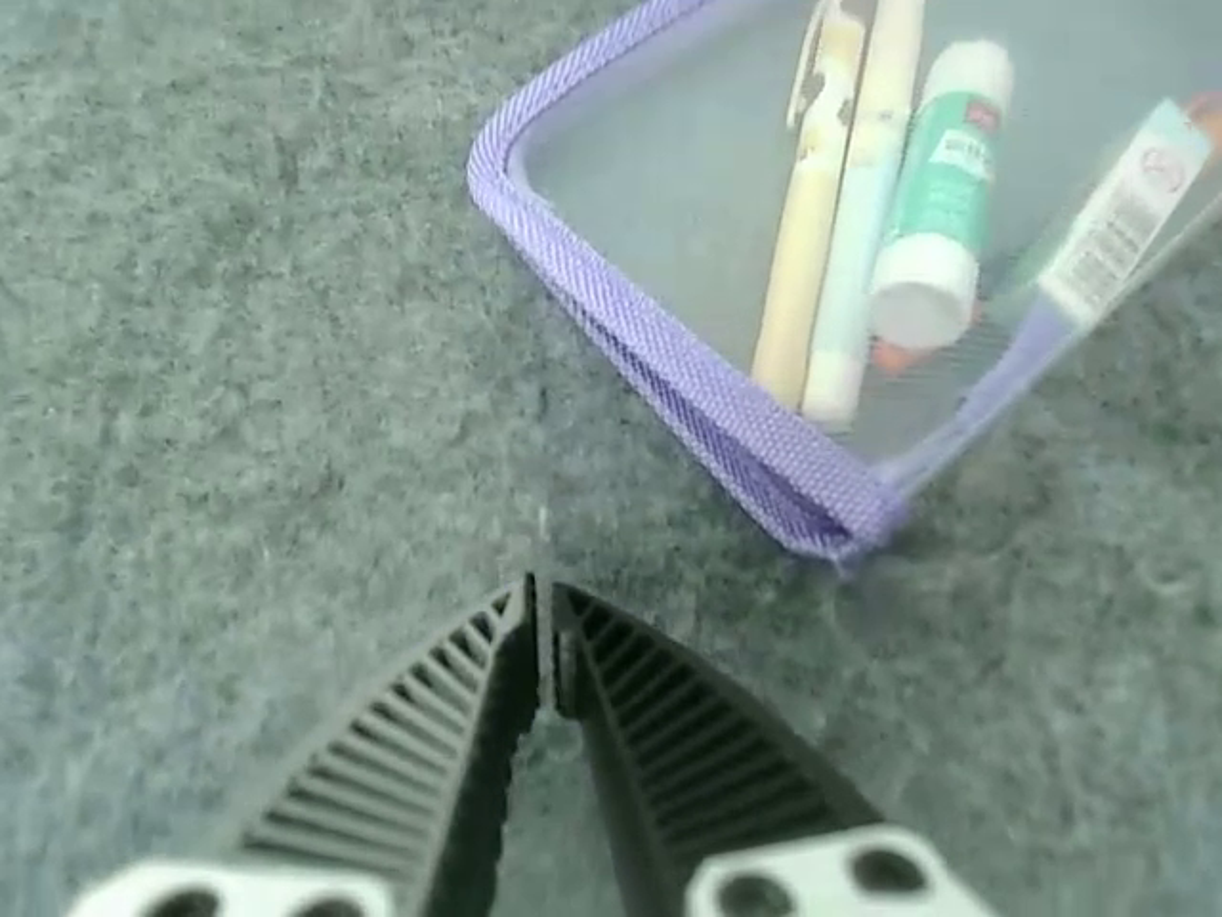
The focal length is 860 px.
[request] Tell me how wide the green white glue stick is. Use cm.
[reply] Something like 2 cm.
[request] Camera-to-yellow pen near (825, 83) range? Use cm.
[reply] Estimated at 21 cm.
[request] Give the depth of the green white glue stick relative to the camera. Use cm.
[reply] The camera is 16 cm from the green white glue stick.
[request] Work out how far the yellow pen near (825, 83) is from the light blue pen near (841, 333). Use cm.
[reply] 7 cm or so.
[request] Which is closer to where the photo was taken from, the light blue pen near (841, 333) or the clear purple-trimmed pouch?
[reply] The nearer one is the light blue pen.
